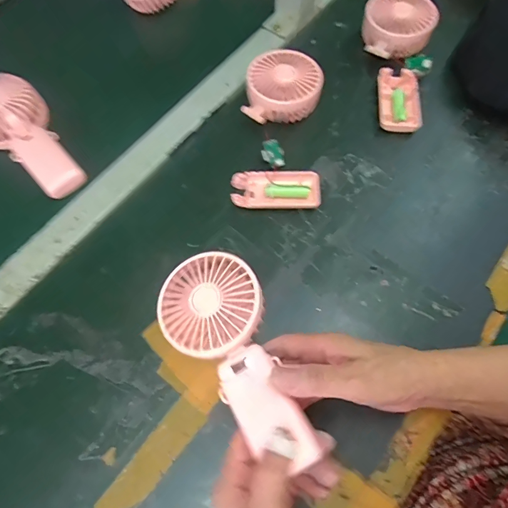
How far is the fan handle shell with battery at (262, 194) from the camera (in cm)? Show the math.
Edges: (230, 195), (321, 195)
Physical size: about 10.2 cm
Size in pixels = 321 - 230 = 91 px
Focal length: about 390 px
Depth = focal length * physical size / size in pixels = 390 * 10.2 / 91 = 43.7 cm
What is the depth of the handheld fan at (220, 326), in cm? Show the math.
Edges: (193, 255), (294, 476)
Physical size: about 18.5 cm
Size in pixels = sqrt((294 - 193)^2 + (476 - 255)^2) = 243 px
Depth = focal length * physical size / size in pixels = 390 * 18.5 / 243 = 29.7 cm
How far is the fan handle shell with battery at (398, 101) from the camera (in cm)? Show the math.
Edges: (402, 68), (404, 133)
Physical size: about 8.0 cm
Size in pixels = sqrt((404 - 402)^2 + (133 - 68)^2) = 65 px
Depth = focal length * physical size / size in pixels = 390 * 8.0 / 65 = 48.0 cm
